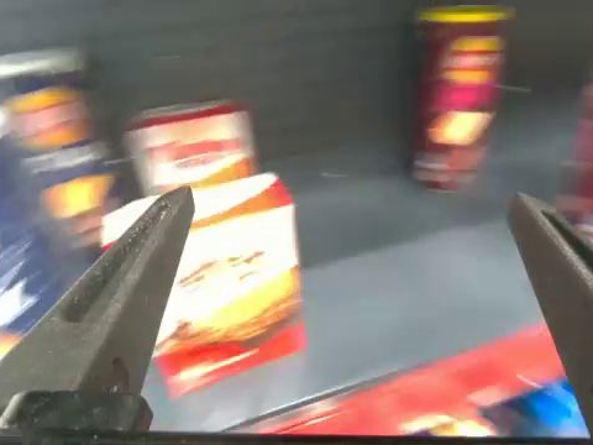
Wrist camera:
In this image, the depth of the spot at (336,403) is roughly 0.287 meters.
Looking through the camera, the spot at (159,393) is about 0.299 meters away.
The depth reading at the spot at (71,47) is 0.389 meters.
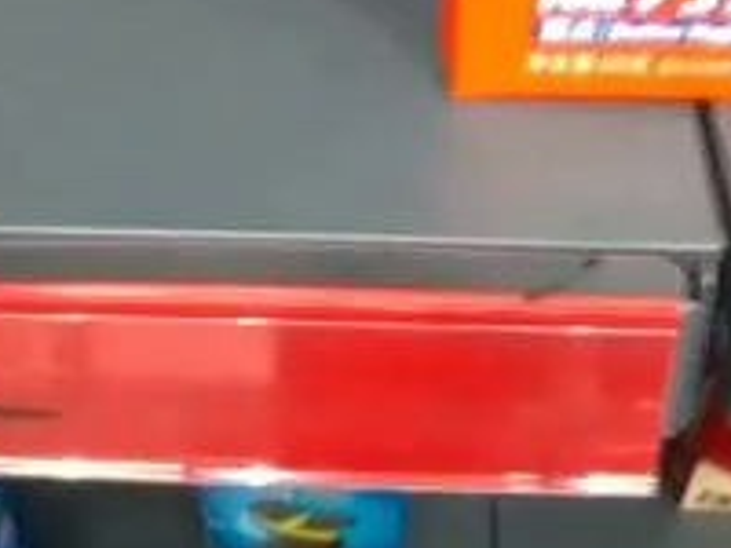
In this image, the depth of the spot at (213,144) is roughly 0.233 meters.
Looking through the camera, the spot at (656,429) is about 0.225 meters away.
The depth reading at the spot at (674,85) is 0.235 meters.
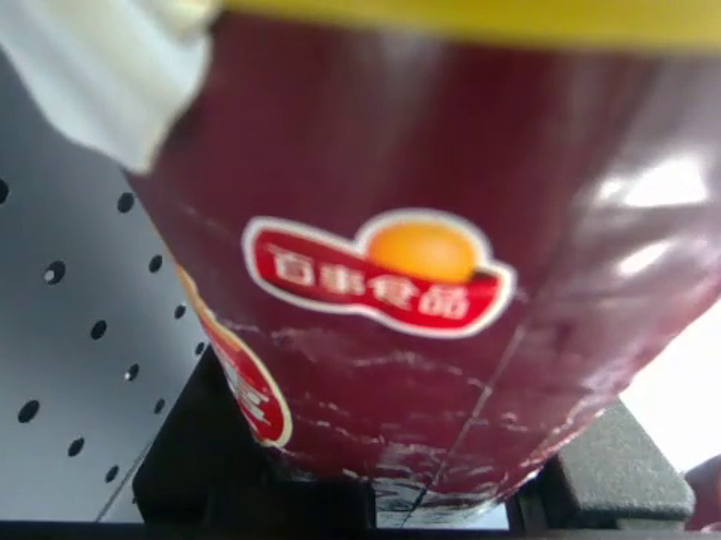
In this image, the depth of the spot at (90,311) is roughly 0.123 meters.
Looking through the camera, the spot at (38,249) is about 0.105 meters away.
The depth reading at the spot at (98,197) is 0.118 meters.
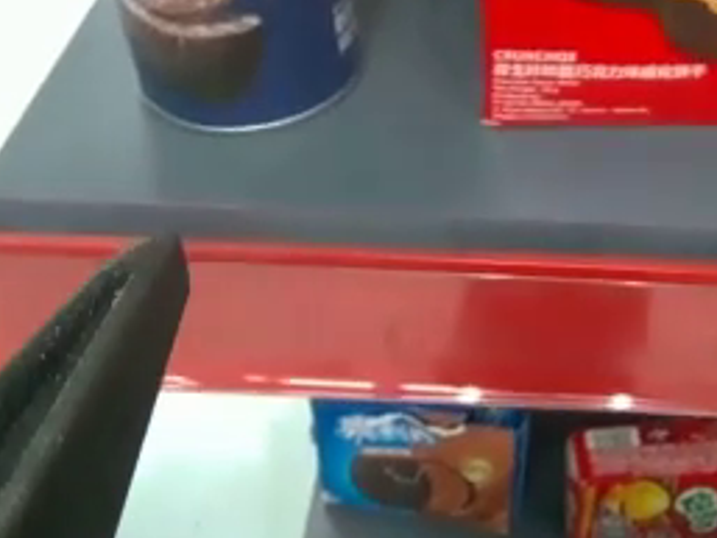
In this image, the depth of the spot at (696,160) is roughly 0.234 meters.
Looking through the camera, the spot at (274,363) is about 0.244 meters away.
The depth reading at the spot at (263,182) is 0.245 meters.
